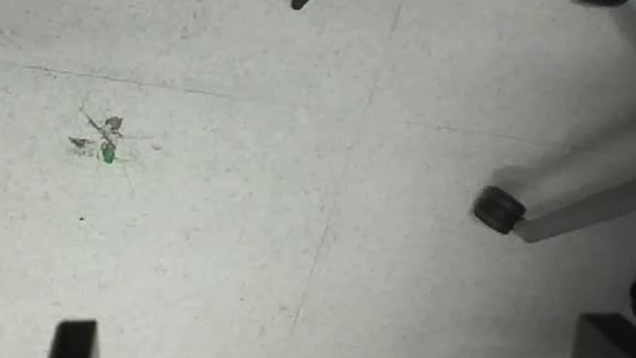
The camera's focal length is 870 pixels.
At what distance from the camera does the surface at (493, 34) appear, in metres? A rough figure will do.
about 1.3 m
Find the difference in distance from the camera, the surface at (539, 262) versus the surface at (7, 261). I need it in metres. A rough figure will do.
about 0.3 m
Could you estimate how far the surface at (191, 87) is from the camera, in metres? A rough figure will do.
about 1.1 m
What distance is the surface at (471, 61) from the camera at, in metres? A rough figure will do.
about 1.3 m
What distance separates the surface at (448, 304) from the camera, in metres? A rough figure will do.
about 1.4 m
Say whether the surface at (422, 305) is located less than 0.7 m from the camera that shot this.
no
